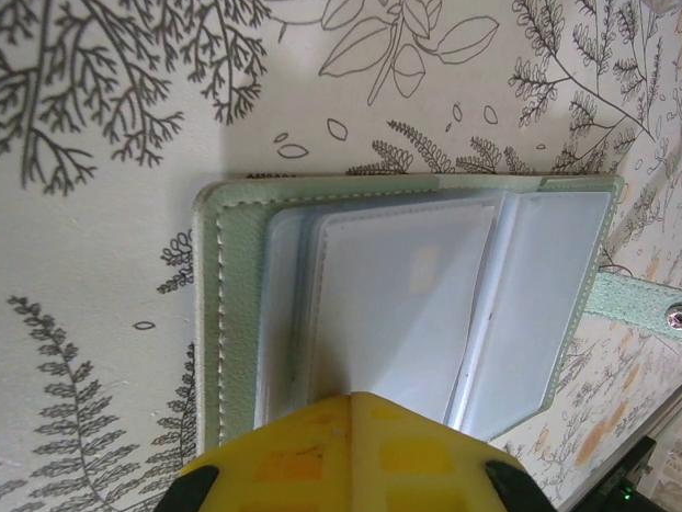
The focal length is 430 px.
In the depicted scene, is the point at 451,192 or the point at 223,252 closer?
the point at 223,252

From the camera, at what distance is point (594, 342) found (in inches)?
8.86

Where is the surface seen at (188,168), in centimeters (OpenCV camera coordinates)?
(-2.4, -1.4, 6.7)

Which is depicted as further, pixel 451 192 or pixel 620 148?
pixel 620 148

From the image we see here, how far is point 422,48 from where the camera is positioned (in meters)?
0.09

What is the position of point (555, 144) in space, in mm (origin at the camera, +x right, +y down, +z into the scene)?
(66, -35, 131)

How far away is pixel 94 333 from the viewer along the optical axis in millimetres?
67

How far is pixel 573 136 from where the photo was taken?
0.448ft

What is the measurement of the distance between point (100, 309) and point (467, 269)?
8.3 centimetres

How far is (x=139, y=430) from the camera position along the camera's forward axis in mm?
78

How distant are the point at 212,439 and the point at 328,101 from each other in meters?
0.07

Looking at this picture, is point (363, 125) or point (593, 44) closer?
point (363, 125)

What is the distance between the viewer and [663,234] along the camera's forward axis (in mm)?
233

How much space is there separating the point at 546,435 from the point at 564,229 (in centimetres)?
14.6

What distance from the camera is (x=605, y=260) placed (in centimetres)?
19.2

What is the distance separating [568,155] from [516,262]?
1.68 inches

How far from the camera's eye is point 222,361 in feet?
0.26

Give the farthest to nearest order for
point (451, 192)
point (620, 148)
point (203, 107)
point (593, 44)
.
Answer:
point (620, 148), point (593, 44), point (451, 192), point (203, 107)

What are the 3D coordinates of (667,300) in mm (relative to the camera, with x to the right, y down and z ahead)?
(130, 18, 167)

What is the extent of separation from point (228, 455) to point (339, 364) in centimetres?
3.0

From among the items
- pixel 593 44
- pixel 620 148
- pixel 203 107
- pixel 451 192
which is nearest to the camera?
pixel 203 107

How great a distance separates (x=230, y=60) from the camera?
2.58 inches

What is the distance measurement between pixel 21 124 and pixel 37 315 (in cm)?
2.7
